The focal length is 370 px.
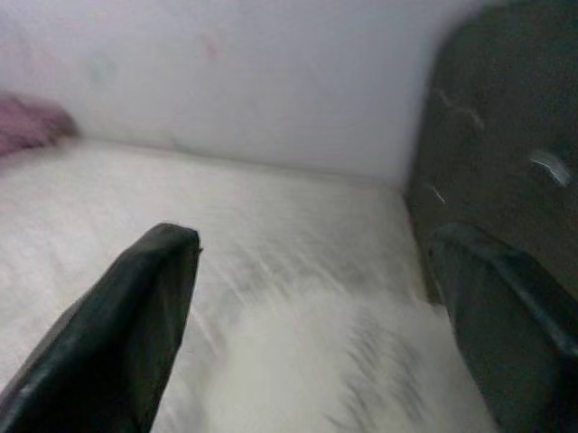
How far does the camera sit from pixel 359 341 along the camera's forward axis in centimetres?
40.3

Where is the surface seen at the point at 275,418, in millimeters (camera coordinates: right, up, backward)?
(-13, -176, -314)

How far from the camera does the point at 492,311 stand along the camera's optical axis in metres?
0.07

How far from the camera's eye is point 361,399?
13.27 inches

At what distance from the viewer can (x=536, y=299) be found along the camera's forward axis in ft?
0.21

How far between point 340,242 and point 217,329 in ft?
1.29

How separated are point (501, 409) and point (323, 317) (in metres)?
0.39

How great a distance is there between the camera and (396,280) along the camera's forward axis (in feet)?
2.54

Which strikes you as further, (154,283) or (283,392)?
(283,392)

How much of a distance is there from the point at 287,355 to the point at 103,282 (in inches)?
13.57

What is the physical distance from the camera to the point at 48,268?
2.373 ft

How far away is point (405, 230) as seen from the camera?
96.4 cm

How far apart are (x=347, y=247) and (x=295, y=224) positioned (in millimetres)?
154

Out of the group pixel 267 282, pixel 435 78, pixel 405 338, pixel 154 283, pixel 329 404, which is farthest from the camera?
pixel 435 78

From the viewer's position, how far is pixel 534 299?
2.56 inches

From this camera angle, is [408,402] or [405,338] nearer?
[408,402]

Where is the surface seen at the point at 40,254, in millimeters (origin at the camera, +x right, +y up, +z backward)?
(-518, -88, -761)
